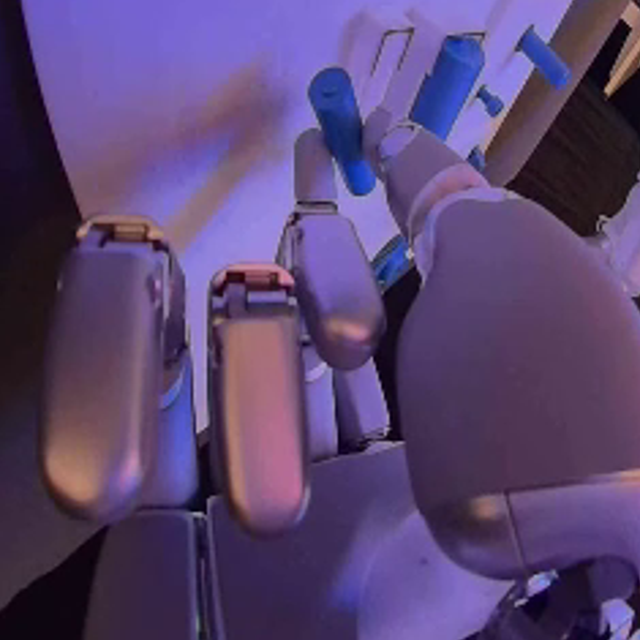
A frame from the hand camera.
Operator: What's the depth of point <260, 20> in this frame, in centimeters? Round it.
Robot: approx. 10 cm
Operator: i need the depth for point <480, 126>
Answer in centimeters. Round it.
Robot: approx. 29 cm
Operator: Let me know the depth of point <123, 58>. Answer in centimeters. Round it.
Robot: approx. 8 cm
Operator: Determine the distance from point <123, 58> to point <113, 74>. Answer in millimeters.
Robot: approx. 5 mm
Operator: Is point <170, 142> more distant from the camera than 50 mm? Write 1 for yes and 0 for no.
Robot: 1
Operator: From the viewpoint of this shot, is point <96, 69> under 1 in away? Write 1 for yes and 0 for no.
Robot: 0
